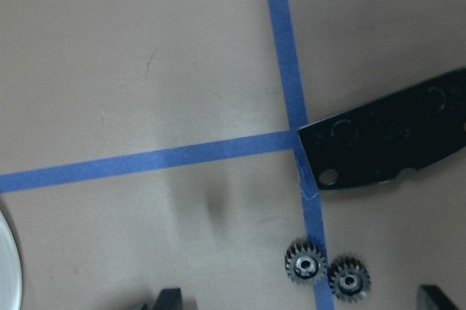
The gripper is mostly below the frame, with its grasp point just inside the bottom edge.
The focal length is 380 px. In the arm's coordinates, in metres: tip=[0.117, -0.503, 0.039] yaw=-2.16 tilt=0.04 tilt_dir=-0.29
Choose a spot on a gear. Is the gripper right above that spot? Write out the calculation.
Gear: pixel (306, 264)
Spot straight below the gripper: (291, 257)
Offset right in the picture ≈ 0.008 m
Offset up in the picture ≈ -0.004 m
Picture right, in the arm's axes = (cos(yaw), sin(yaw)) = (cos(-2.16), sin(-2.16)) = (-0.556, -0.831)
Picture up, in the arm's axes = (-sin(yaw), cos(yaw)) = (0.831, -0.556)
Move = offset right × picture right + offset up × picture up = 0.008 × (-0.556, -0.831) + (-0.004) × (0.831, -0.556) = (-0.008, -0.004) m
Goal = tip + move = (0.117, -0.503) + (-0.008, -0.004) = (0.109, -0.507) m
Length of the move = √((-0.008)² + (-0.004)²) = 0.009 m
Lined up (within 0.02 m)? 0.009 < 0.02, so yes
